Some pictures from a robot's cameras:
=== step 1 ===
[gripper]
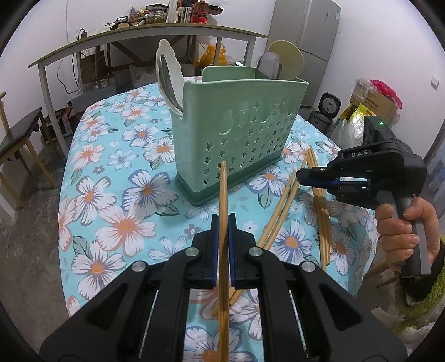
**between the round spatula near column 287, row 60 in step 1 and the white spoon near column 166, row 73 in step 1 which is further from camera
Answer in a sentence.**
The round spatula is more distant.

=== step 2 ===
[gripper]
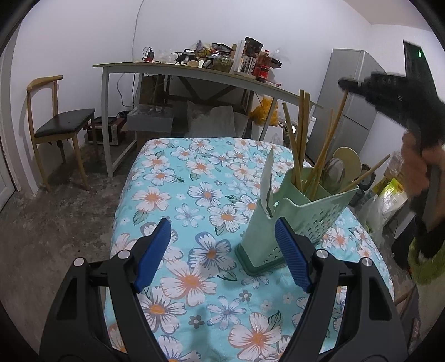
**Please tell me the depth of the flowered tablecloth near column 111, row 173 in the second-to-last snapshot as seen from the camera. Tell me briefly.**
Looks like 8.0 inches.

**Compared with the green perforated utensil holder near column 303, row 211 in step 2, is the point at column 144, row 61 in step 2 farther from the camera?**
yep

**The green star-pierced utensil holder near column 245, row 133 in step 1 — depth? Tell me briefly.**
Looks like 7.0 inches.

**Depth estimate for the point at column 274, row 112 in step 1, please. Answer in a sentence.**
The point at column 274, row 112 in step 1 sits about 7.4 inches away.

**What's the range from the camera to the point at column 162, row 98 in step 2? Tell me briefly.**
62.1 inches.

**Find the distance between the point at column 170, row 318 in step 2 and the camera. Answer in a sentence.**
The camera is 5.4 inches from the point at column 170, row 318 in step 2.

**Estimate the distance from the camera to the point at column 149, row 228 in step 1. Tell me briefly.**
Close to 6.6 inches.

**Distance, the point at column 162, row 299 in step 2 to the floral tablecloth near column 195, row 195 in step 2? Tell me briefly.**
Just about 8.0 inches.

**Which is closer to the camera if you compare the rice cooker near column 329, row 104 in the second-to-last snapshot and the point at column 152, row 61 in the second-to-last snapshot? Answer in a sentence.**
The point at column 152, row 61 in the second-to-last snapshot is nearer the lens.

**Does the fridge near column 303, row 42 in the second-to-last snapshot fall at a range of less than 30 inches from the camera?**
nope

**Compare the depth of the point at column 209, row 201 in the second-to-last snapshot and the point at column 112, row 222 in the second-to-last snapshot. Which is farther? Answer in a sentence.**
The point at column 209, row 201 in the second-to-last snapshot is the farther one.

